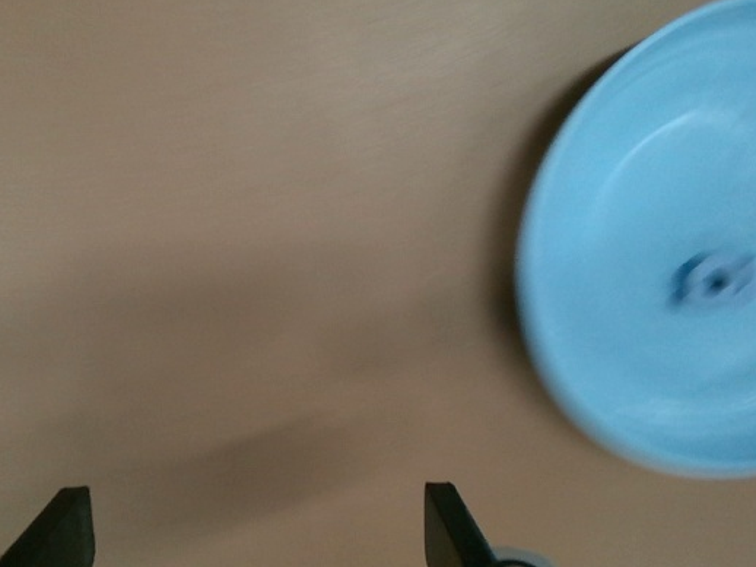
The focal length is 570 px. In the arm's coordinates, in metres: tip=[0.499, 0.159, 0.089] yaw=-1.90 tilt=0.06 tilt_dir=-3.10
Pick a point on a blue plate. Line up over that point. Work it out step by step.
Blue plate: at (637, 272)
Going straight down, the gripper lands at: (264, 385)
Offset right in the image ≈ 0.168 m
Offset up in the image ≈ 0.050 m
Image right, in the arm's axes = (cos(yaw), sin(yaw)) = (cos(-1.90), sin(-1.90)) = (-0.323, -0.946)
Image up, in the arm's axes = (-sin(yaw), cos(yaw)) = (0.946, -0.323)
Move = offset right * image right + offset up * image up = 0.168 * (-0.323, -0.946) + 0.050 * (0.946, -0.323) = (-0.007, -0.175) m
Target = tip + move = (0.499, 0.159) + (-0.007, -0.175) = (0.492, -0.016) m
Distance to move = sqrt((-0.007)^2 + (-0.175)^2) = 0.175 m
Lined up before the move (within 0.02 m)? 0.175 >= 0.02, so no
